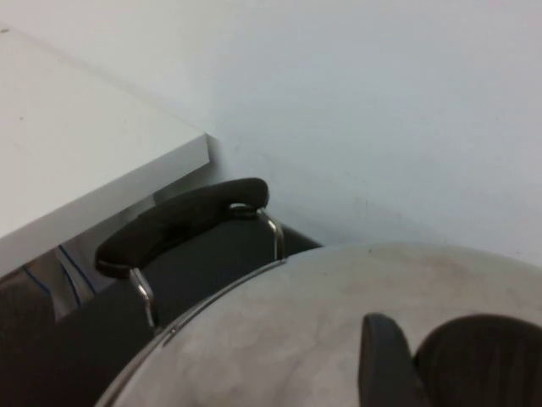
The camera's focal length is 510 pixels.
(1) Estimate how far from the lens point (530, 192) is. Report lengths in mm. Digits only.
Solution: 316
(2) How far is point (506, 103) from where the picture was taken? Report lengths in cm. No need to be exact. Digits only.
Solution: 29
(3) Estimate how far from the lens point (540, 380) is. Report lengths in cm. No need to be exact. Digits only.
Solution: 11
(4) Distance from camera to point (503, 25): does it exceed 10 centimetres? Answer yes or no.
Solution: Yes
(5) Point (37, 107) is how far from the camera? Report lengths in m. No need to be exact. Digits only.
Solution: 0.65
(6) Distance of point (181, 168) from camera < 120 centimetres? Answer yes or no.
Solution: Yes
